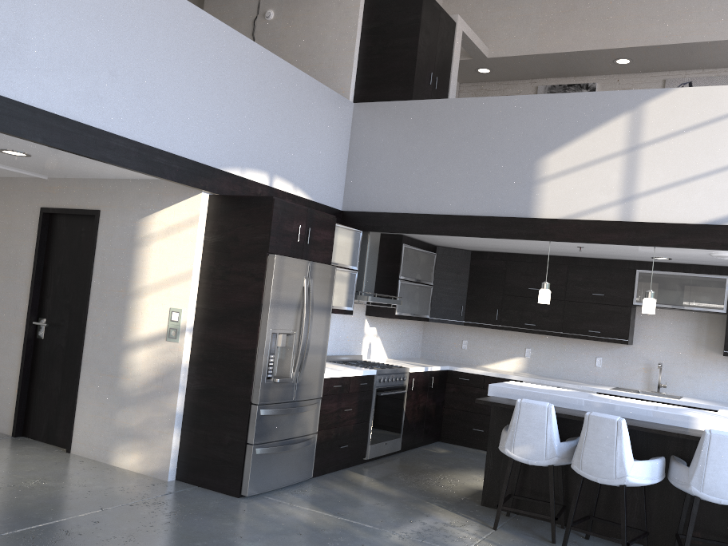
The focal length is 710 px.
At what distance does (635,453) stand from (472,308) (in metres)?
3.59

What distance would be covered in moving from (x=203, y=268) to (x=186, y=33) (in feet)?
5.61

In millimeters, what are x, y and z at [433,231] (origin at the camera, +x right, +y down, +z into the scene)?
(644, -382, 6599)

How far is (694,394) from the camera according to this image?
24.6 feet

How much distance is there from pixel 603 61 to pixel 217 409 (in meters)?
6.03

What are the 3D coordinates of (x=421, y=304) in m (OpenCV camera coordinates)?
(0.66, 0.36, 8.14)

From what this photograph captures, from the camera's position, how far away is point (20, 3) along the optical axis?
400 centimetres

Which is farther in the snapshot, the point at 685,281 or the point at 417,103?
the point at 685,281

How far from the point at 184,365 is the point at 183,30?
8.01 feet

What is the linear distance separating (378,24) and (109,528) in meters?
5.29

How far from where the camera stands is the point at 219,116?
5485mm

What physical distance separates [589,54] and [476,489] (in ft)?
16.7

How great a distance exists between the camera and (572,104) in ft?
20.0

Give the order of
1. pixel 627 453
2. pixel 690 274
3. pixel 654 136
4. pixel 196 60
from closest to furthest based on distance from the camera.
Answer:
pixel 627 453
pixel 196 60
pixel 654 136
pixel 690 274

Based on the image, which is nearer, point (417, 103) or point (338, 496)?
point (338, 496)

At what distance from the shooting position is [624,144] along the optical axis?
5.86 meters

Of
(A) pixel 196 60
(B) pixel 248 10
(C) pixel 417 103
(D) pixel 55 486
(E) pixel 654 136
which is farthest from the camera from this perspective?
(B) pixel 248 10

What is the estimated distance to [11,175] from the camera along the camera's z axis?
6.39 m

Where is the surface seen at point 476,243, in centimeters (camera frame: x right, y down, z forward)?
(122, -32, 769)

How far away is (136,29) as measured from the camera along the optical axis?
473 centimetres

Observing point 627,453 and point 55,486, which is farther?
point 55,486

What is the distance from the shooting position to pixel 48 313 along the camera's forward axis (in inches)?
244

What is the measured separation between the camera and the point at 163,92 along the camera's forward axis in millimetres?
4965
